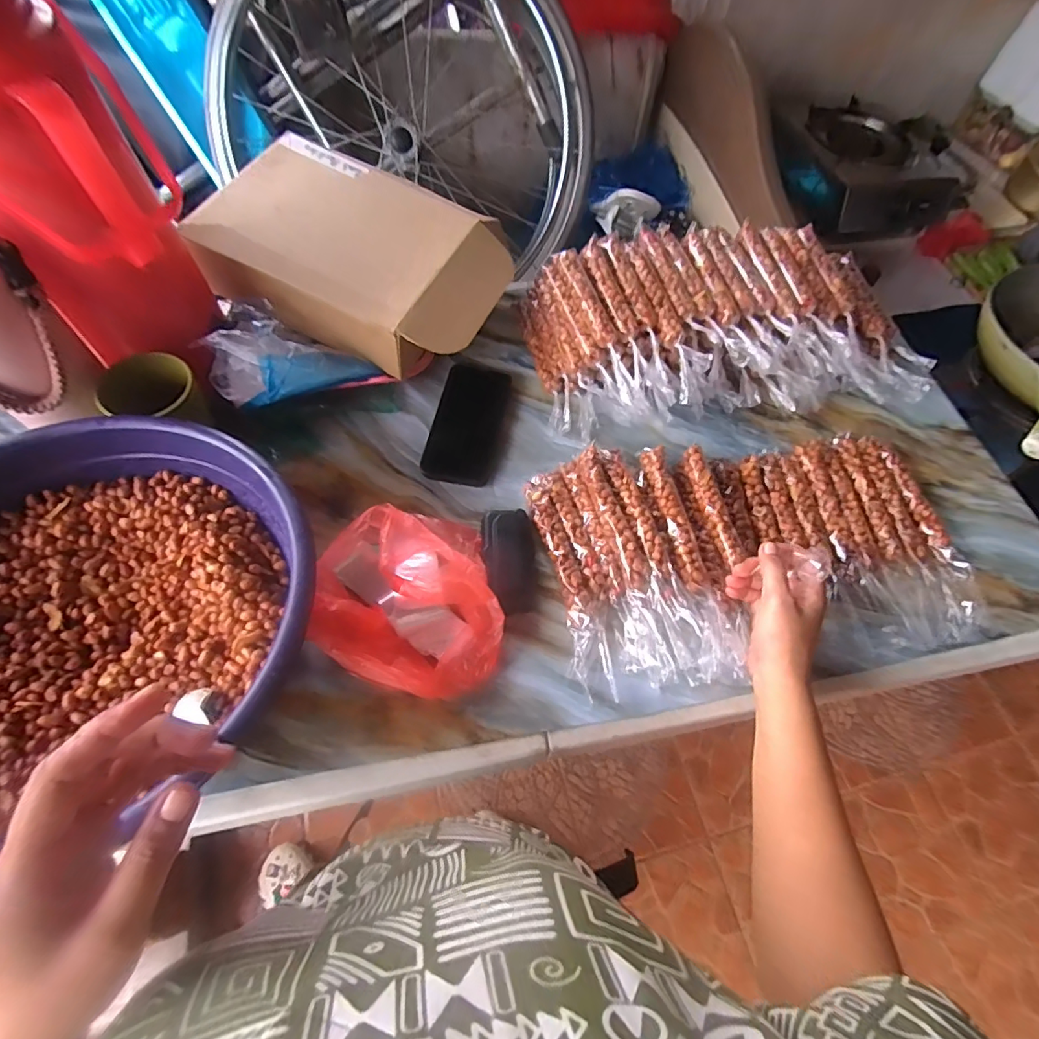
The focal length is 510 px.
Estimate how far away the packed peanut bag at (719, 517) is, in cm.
53.6
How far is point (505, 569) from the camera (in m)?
0.499
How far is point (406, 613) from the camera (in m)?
0.421
